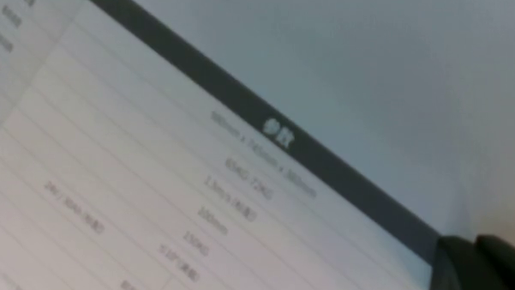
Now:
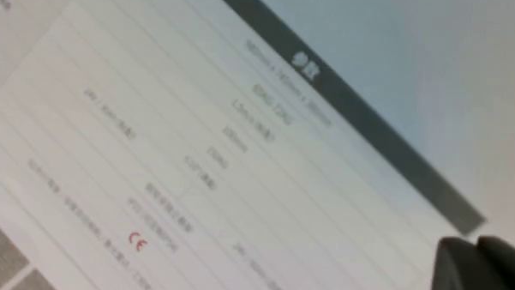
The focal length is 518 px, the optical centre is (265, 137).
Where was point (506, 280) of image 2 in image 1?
on the gripper
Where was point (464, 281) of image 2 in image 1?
on the gripper
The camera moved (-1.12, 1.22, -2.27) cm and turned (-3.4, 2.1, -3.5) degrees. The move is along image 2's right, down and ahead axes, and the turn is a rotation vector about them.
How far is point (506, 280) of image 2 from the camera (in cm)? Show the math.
Same point in image 1: it moves with the camera, so can't triangulate
Estimated depth ≈ 9.4 cm
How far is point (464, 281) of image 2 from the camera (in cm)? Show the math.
Same point in image 1: it moves with the camera, so can't triangulate
Estimated depth ≈ 9.4 cm
